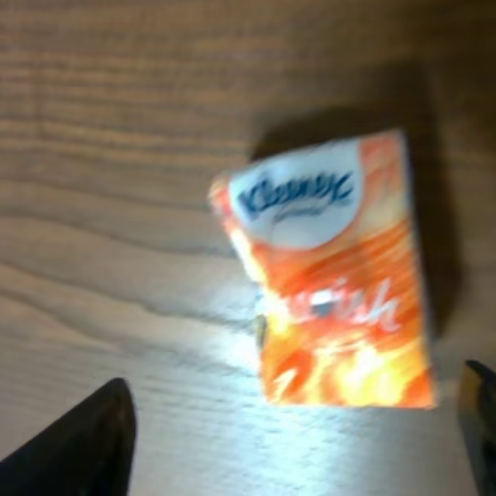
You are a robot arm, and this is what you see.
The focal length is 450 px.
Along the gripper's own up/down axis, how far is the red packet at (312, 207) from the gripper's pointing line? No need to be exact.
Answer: up: 32 millimeters
